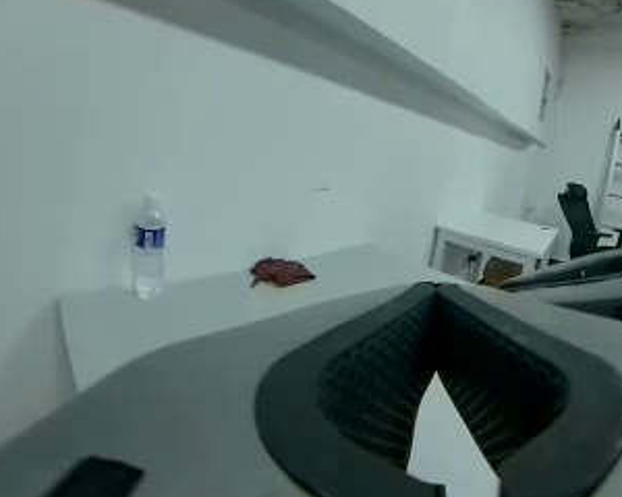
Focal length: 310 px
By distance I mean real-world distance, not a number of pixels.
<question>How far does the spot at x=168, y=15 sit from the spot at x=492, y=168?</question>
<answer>2.01 metres</answer>
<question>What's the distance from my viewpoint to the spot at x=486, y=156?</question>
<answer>1.68 metres</answer>
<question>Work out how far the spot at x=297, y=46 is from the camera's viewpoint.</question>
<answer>0.68 metres</answer>
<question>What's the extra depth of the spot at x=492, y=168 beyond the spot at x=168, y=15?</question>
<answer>1.33 metres</answer>
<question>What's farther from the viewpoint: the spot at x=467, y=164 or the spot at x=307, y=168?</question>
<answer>The spot at x=467, y=164</answer>
